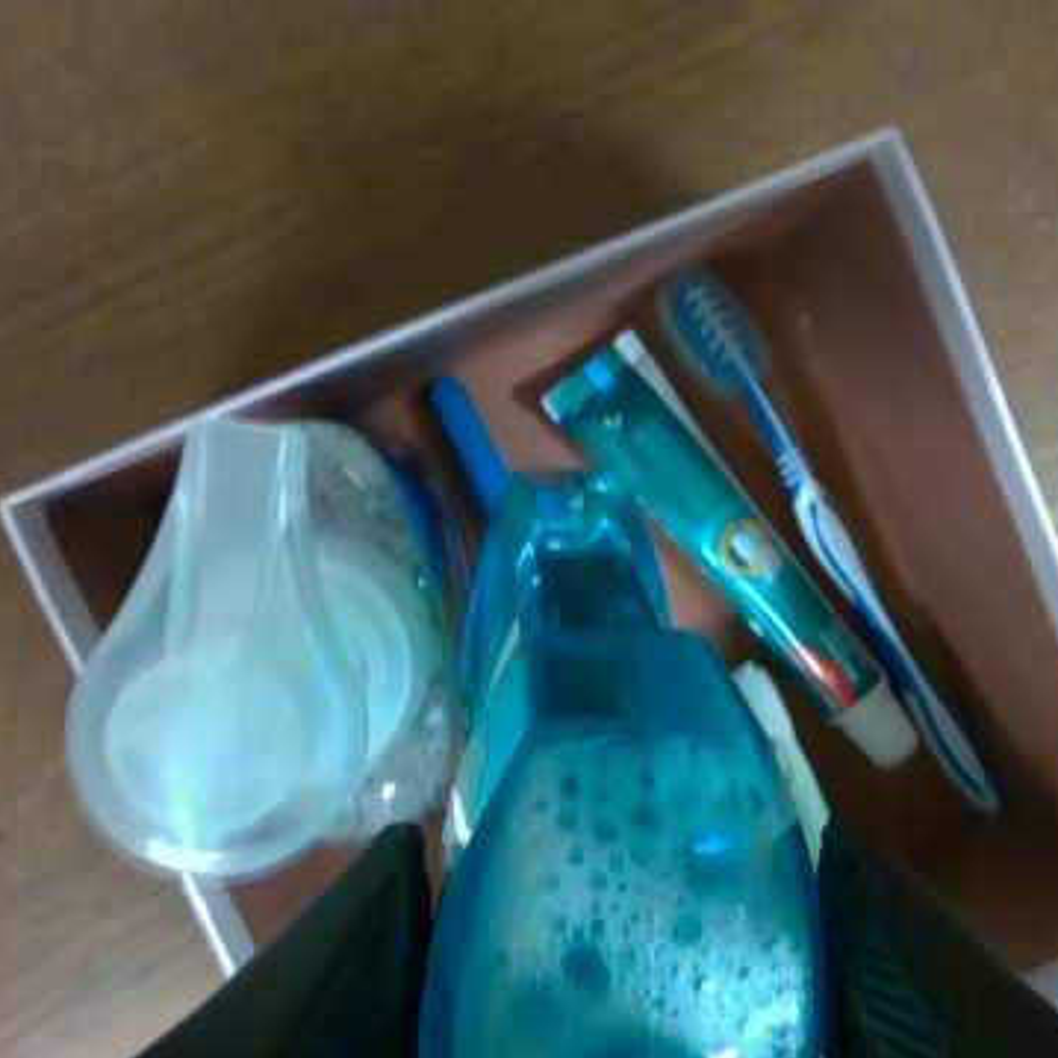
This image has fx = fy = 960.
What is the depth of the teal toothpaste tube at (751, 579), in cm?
29.0
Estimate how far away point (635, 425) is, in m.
0.28
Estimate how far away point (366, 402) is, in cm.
27.6
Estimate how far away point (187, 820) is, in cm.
13.2
